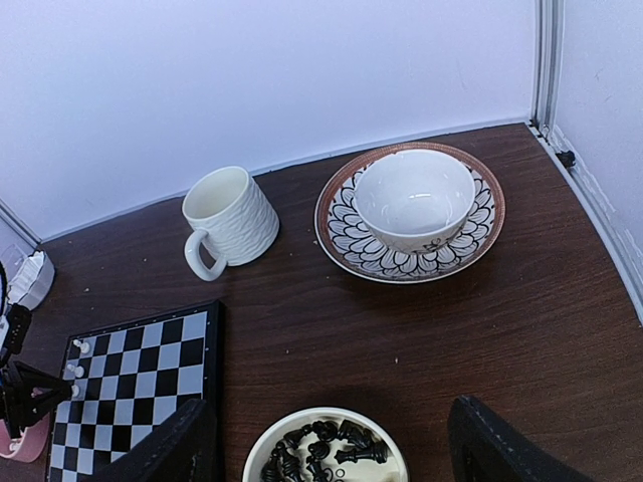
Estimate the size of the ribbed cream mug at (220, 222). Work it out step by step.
Physical size ≈ 10.9 cm
Edges: (185, 244), (265, 196)
Size in pixels = √((265 − 185)² + (244 − 196)²) = 93 px
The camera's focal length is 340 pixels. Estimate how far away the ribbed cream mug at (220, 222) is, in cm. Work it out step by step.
Distance from the camera = focal length × physical size ÷ size in pixels = 340 × 10.9 ÷ 93 = 39.8 cm
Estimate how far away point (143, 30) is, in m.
0.368
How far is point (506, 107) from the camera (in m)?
0.457
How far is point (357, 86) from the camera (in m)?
0.450
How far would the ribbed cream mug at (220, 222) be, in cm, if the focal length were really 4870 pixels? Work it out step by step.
Distance from the camera = focal length × physical size ÷ size in pixels = 4870 × 10.9 ÷ 93 = 570.8 cm
